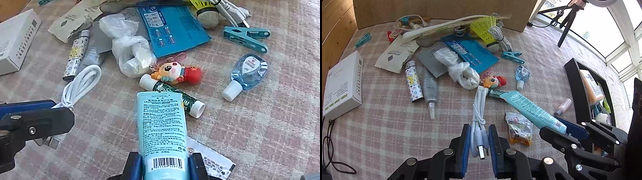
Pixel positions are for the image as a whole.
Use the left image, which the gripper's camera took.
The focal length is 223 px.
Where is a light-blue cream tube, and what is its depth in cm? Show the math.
Pixel: (162, 131)
Edges: (142, 156), (187, 153)
Apparent size = √((187 − 142)² + (156 − 153)²) = 45 px
Physical size ≈ 2.4 cm
Depth = focal length × physical size ÷ apparent size = 223 × 2.4 ÷ 45 = 11.9 cm
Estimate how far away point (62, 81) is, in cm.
26.9
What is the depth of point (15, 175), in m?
0.22
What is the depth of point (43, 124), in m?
0.12
